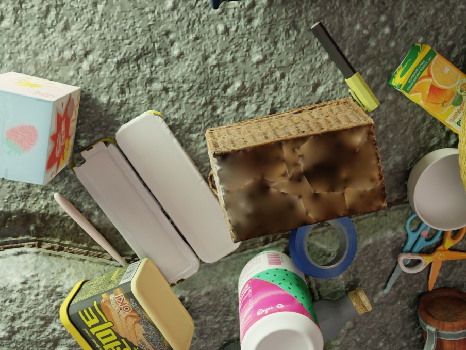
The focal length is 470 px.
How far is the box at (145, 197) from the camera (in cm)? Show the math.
Edges: (103, 138), (195, 273)
Real size across the line of sight ~ 20.3 cm
Apparent size = sqrt((195 - 103)**2 + (273 - 138)**2) = 163 px
Distance = focal length * real size / apparent size = 470 * 20.3 / 163 = 58.5 cm
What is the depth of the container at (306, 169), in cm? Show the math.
Edges: (210, 186), (378, 148)
Real size across the line of sight ~ 20.0 cm
Apparent size = sqrt((378 - 210)**2 + (186 - 148)**2) = 172 px
Distance = focal length * real size / apparent size = 470 * 20.0 / 172 = 54.7 cm
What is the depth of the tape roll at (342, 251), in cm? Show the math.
Edges: (289, 247), (357, 247)
Real size across the line of sight ~ 8.8 cm
Apparent size = 357 - 289 = 68 px
Distance = focal length * real size / apparent size = 470 * 8.8 / 68 = 60.8 cm
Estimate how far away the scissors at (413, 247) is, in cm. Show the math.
Edges: (427, 225), (383, 293)
Real size across the line of sight ~ 11.3 cm
Apparent size = sqrt((427 - 383)**2 + (293 - 225)**2) = 81 px
Distance = focal length * real size / apparent size = 470 * 11.3 / 81 = 65.6 cm
